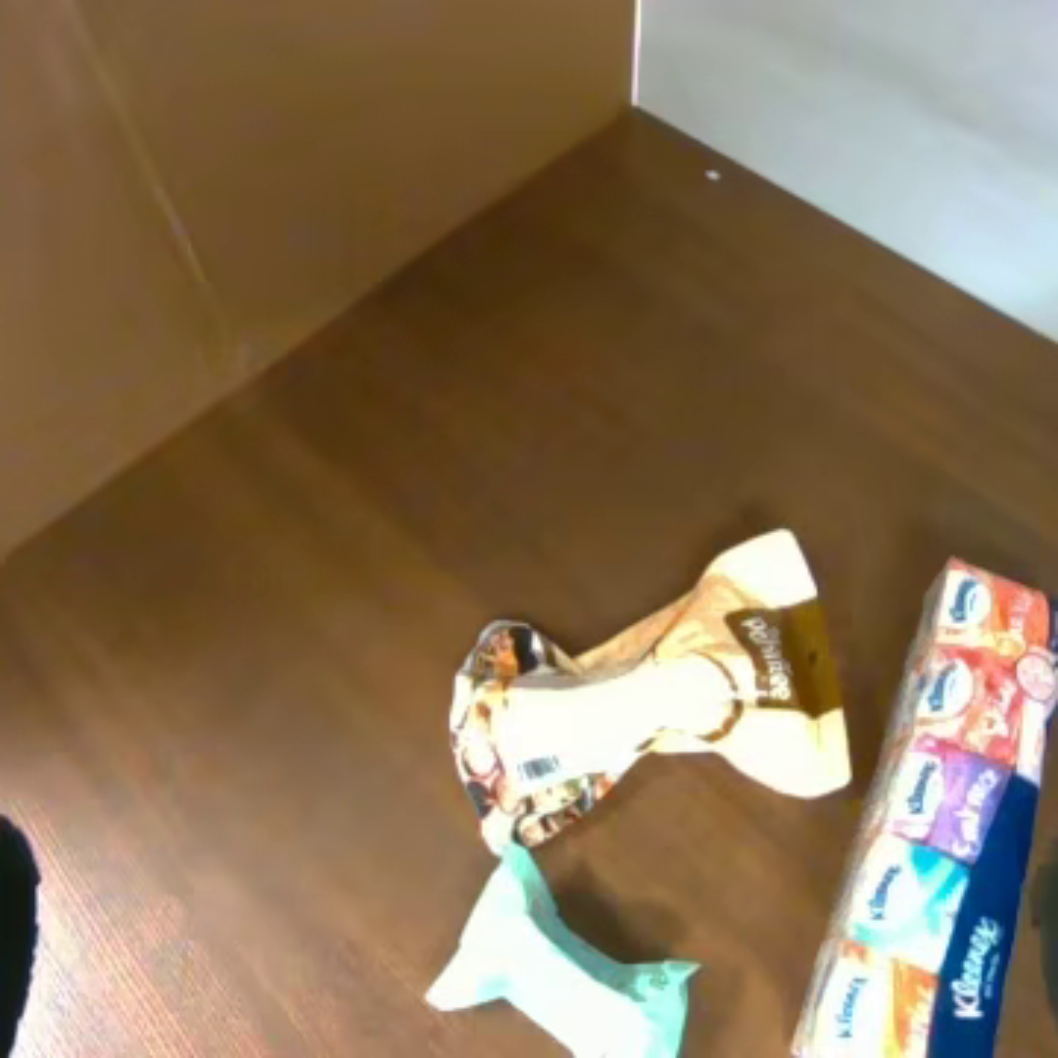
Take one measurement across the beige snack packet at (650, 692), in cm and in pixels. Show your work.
Physical size ≈ 21.5 cm
Endpoints: (452, 732), (830, 657)
Size in the image = √((830 - 452)² + (732 - 657)²) = 385 px
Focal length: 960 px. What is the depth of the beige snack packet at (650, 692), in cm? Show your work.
Depth = focal length × physical size / size in the image = 960 × 21.5 / 385 = 53.6 cm
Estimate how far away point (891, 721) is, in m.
0.532
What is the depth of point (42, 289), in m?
0.535
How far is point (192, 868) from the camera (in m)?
0.513
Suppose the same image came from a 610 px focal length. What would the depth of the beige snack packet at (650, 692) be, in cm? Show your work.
Depth = focal length × physical size / size in the image = 610 × 21.5 / 385 = 34.1 cm
